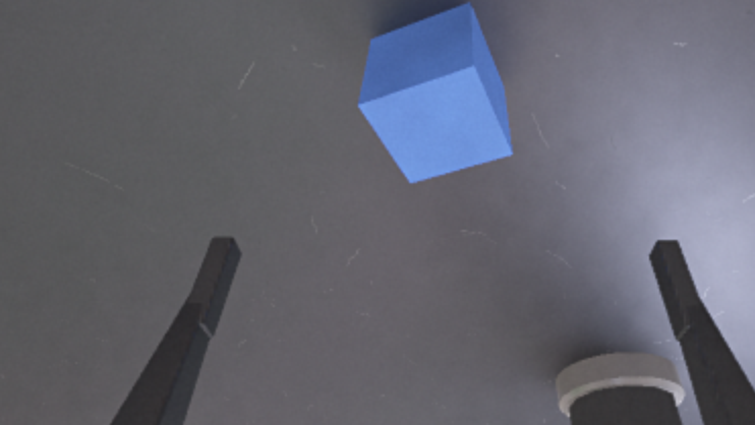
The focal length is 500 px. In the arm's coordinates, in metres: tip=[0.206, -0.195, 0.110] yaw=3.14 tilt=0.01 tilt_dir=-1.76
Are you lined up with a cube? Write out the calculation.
Cube: at (436, 96)
Spot straight below the gripper: (446, 130)
Gap right in the image ≈ -0.003 m
Gap up in the image ≈ 0.013 m
Image right, in the arm's axes = (cos(yaw), sin(yaw)) = (cos(3.14), sin(3.14)) = (-1.000, 0.002)
Image up, in the arm's axes = (-sin(yaw), cos(yaw)) = (-0.002, -1.000)
Move = gap right · image right + gap up · image up = -0.003 · (-1.000, 0.002) + 0.013 · (-0.002, -1.000) = (0.003, -0.013) m
Target = tip + move = (0.206, -0.195) + (0.003, -0.013) = (0.209, -0.208) m
Length of the move = √(0.003² + (-0.013)²) = 0.013 m
Lined up (within 0.02 m)? 0.013 < 0.02, so yes
